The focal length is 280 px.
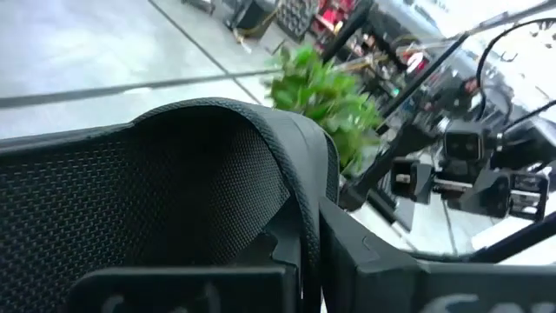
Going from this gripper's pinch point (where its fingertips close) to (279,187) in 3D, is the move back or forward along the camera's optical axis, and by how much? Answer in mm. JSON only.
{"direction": "forward", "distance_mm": 35}

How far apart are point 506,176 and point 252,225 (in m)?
0.35

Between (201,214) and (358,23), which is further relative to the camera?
(358,23)

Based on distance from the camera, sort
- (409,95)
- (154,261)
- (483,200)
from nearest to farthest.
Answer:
(154,261), (483,200), (409,95)

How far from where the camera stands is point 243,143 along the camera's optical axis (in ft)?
0.42

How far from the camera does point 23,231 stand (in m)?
0.09

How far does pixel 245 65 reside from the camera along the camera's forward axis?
12.797ft

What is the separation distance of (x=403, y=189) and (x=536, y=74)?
182.89 inches

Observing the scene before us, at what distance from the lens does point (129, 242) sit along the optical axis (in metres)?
0.11

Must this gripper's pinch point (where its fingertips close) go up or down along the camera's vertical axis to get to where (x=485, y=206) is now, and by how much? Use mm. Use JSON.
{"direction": "down", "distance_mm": 40}

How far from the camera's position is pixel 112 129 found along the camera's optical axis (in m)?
0.10

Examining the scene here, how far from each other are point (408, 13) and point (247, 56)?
2482mm

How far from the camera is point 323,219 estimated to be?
84mm

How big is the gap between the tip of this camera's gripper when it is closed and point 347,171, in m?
0.39

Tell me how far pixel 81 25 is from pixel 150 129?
307.5 cm

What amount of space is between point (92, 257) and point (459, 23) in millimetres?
5011

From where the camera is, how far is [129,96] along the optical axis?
7.101 feet

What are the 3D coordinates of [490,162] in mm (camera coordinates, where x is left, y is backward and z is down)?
(-290, -385, 4)

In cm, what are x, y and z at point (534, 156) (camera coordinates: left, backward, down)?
(-34.3, -37.6, -0.3)

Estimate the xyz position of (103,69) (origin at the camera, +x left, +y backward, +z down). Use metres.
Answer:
(1.395, -2.202, -0.705)

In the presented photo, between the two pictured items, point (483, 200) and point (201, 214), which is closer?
point (201, 214)

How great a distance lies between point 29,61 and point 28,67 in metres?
0.07

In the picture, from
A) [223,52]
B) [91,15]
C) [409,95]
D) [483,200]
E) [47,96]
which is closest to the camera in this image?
[483,200]

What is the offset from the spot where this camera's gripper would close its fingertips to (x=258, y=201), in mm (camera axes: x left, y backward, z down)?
(21, -30, 2)

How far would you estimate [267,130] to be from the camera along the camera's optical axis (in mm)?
83

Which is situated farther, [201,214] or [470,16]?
[470,16]

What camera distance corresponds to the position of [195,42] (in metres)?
3.52
